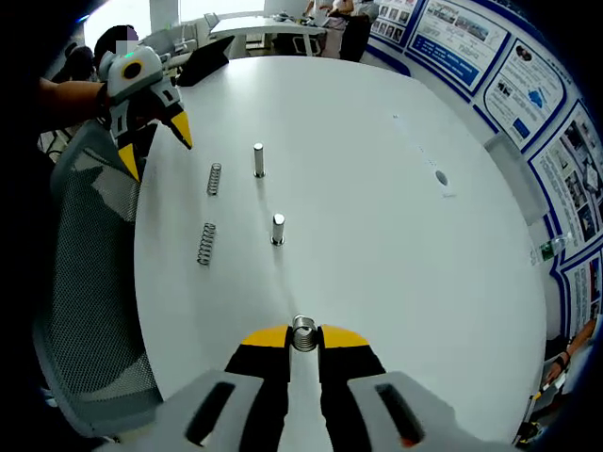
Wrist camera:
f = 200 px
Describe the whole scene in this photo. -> A wide-angle view looks over a white table with small metal springs and upright metal pins on it, with gripper jaws with yellow tips at the bottom edge. Another gripper with yellow tips is at the upper left, near a mesh chair. Posters line the wall on the right, and people and another table are in the background.
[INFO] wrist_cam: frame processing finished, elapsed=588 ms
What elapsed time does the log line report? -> 588 ms
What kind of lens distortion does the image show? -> Fisheye distortion with dark corners
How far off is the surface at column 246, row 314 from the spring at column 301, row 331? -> approximately 121 mm
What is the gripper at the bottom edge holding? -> A small metal spring
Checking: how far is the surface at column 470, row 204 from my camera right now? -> approximately 351 mm
